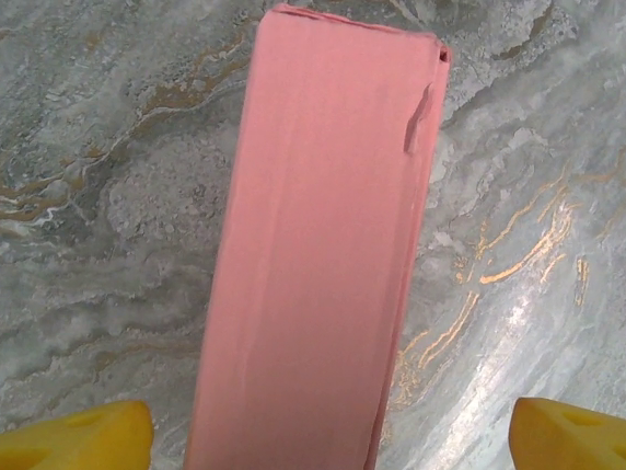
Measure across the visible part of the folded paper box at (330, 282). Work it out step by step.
Real size ≈ 4.2 cm
Opposite edges: (217, 263), (406, 295)
Size in pixels = √((406 - 217)² + (295 - 263)²) = 192 px
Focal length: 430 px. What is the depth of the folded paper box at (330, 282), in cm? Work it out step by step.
Depth = focal length · real size / size in pixels = 430 · 4.2 / 192 = 9.4 cm
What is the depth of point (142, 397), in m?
0.193
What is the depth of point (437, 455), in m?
0.203
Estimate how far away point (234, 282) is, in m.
0.094
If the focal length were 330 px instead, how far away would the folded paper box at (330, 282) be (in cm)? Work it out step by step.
Depth = focal length · real size / size in pixels = 330 · 4.2 / 192 = 7.2 cm
